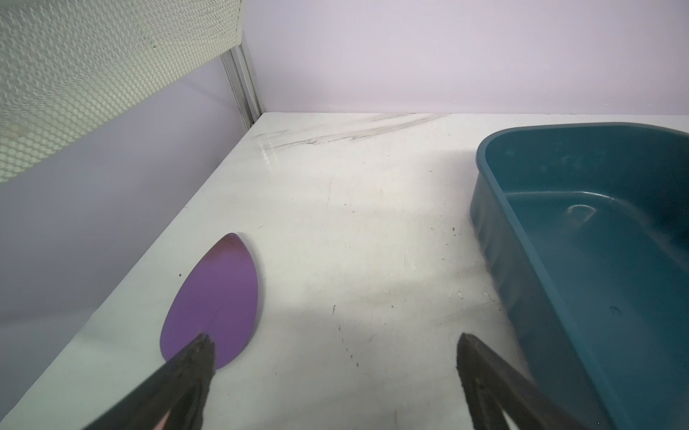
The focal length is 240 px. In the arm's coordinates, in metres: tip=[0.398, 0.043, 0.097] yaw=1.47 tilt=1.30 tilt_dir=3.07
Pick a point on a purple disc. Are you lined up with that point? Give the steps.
Purple disc: at (214, 306)
Spot straight below the gripper: (350, 403)
Offset right in the picture ~ -0.101 m
Offset up in the picture ~ 0.058 m
Picture right, in the arm's axes = (cos(yaw), sin(yaw)) = (cos(1.47), sin(1.47)) = (0.101, 0.995)
Picture up, in the arm's axes = (-sin(yaw), cos(yaw)) = (-0.995, 0.101)
Move = offset right * picture right + offset up * picture up = -0.101 * (0.101, 0.995) + 0.058 * (-0.995, 0.101) = (-0.068, -0.095) m
Goal = tip + move = (0.398, 0.043) + (-0.068, -0.095) = (0.330, -0.052) m
Length of the move = sqrt((-0.068)**2 + (-0.095)**2) = 0.117 m
Lined up (within 0.02 m)? 0.117 >= 0.02, so no
